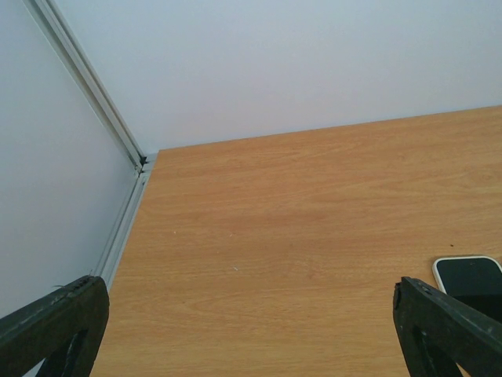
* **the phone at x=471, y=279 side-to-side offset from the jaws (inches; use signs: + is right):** 10.6
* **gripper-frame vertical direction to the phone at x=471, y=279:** down
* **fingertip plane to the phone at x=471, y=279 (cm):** 21.8
